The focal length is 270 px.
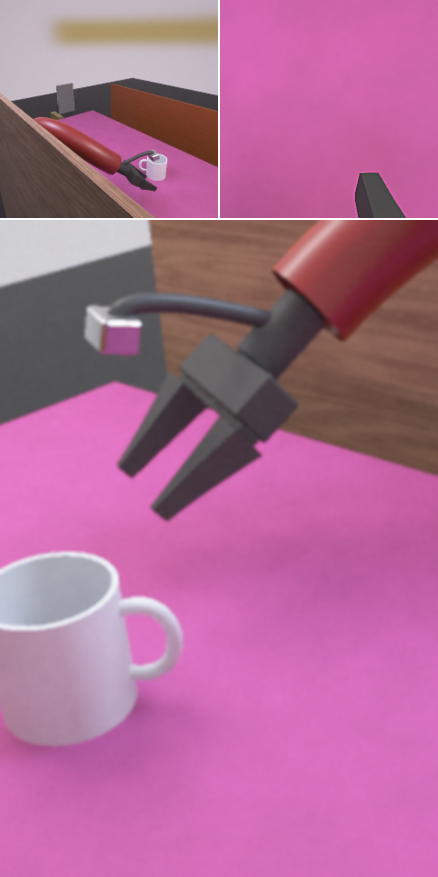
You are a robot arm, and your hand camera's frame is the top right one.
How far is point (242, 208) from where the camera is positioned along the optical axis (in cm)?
17.2

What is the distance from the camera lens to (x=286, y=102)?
194 millimetres

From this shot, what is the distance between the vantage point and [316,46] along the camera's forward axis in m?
0.209

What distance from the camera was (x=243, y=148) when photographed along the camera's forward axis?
181 millimetres

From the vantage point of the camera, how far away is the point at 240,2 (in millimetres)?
206

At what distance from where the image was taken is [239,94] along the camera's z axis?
18.9cm
